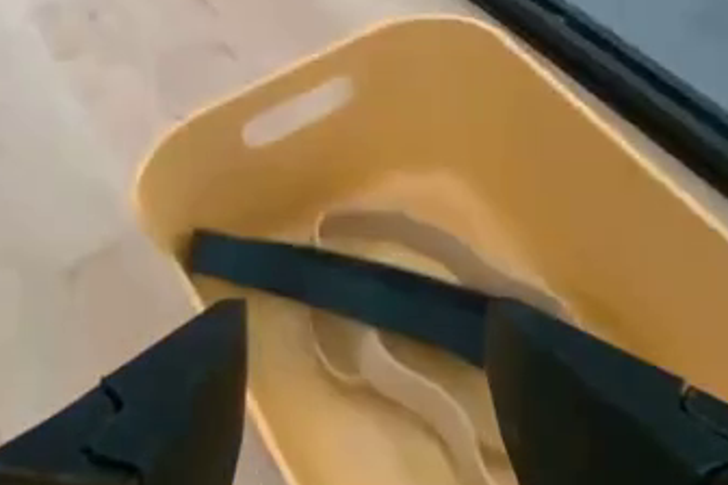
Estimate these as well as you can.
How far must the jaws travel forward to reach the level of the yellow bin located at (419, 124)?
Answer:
0.188 m
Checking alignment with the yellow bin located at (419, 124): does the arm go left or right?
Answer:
Right
